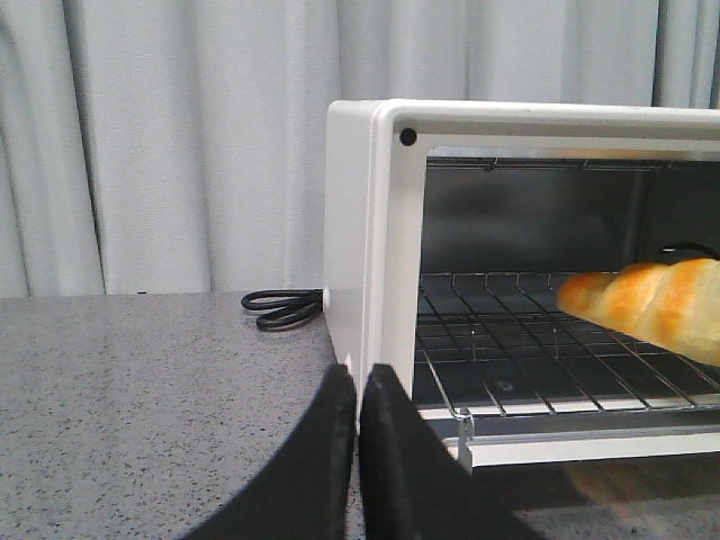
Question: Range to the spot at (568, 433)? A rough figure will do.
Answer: 11 in.

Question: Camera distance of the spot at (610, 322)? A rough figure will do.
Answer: 12 in.

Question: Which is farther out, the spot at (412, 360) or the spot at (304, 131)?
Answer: The spot at (304, 131).

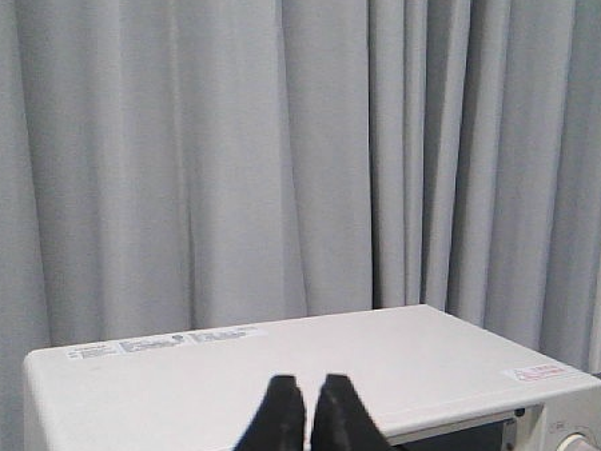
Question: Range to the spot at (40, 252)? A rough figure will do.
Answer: 25 in.

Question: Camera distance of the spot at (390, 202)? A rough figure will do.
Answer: 32 in.

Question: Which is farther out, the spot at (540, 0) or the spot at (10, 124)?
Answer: The spot at (540, 0).

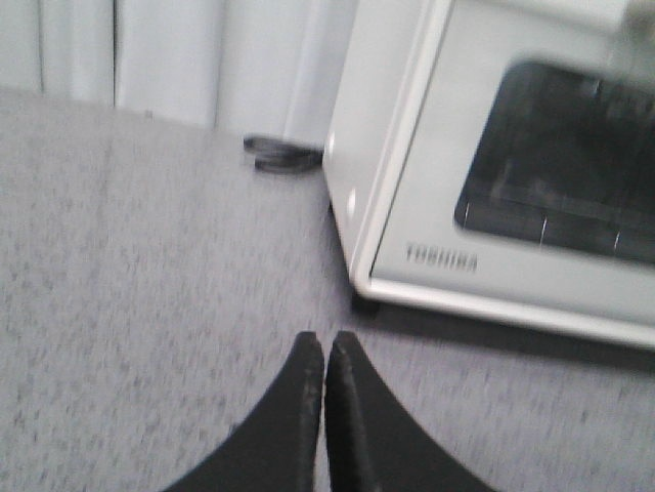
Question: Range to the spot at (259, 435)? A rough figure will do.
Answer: 3 in.

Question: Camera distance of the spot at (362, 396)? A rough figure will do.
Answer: 3 in.

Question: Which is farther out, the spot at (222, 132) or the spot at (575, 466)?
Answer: The spot at (222, 132).

